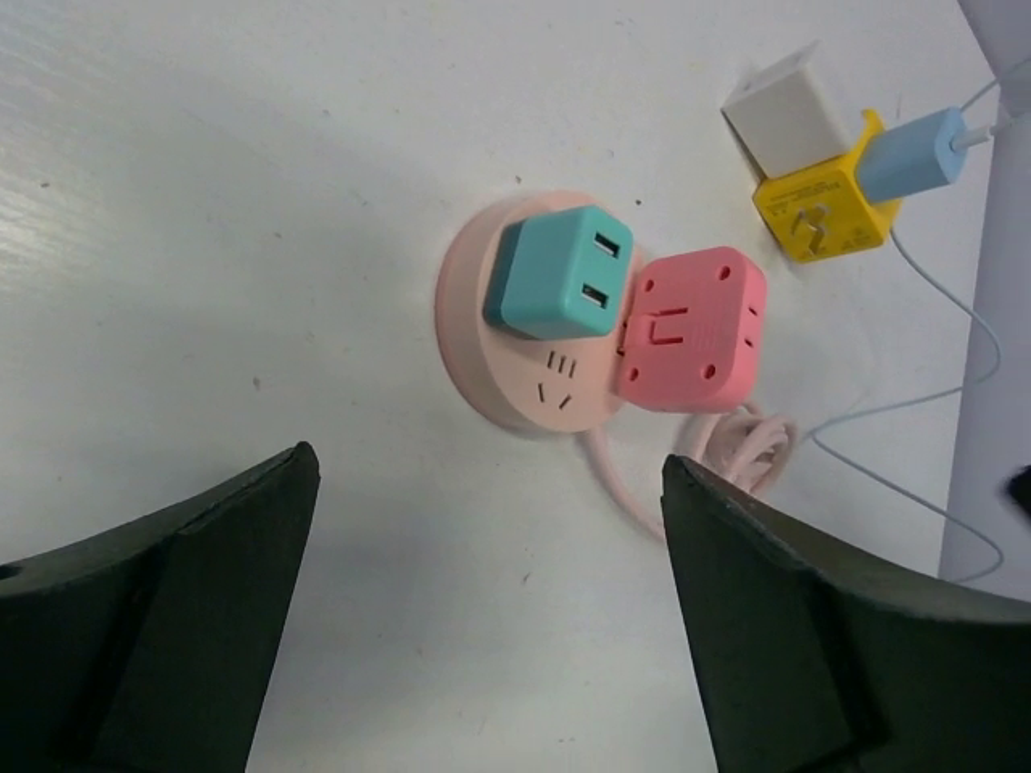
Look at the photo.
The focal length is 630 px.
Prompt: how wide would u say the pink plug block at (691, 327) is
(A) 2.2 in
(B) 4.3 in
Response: A

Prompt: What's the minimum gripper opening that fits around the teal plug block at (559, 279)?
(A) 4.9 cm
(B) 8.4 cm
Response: A

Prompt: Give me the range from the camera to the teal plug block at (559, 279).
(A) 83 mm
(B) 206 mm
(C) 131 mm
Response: B

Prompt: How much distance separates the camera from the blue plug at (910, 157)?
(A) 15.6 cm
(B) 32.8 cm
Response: B

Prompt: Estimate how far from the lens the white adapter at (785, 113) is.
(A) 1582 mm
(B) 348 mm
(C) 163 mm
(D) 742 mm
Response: B

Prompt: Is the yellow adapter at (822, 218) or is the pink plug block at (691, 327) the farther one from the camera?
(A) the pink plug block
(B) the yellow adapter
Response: B

